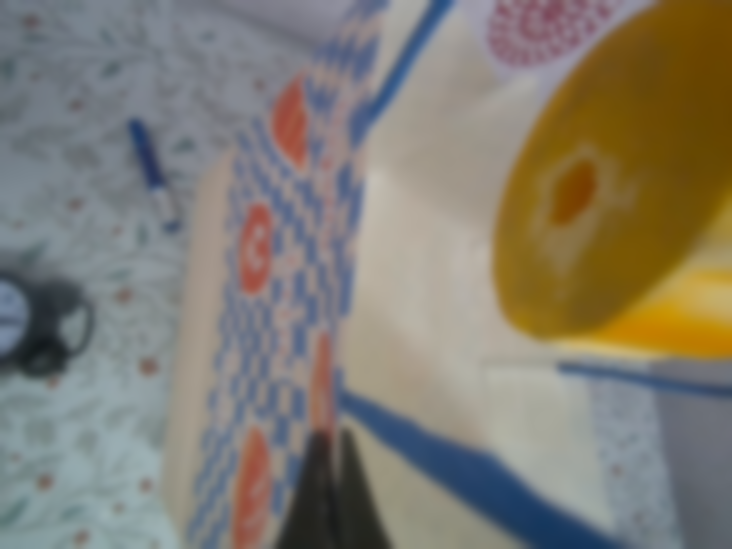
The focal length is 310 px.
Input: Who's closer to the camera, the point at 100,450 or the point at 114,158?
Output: point at 100,450
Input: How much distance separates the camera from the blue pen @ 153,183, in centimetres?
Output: 32.1
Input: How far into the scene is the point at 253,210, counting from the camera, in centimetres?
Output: 17.4
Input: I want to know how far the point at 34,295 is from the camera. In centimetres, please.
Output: 24.4
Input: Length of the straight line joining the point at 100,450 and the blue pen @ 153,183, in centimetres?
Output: 25.9
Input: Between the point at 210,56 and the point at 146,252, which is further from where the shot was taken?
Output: point at 210,56
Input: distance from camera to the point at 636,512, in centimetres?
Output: 57.0
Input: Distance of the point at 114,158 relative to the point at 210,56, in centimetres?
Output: 19.1
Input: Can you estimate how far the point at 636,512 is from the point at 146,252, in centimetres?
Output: 83.7
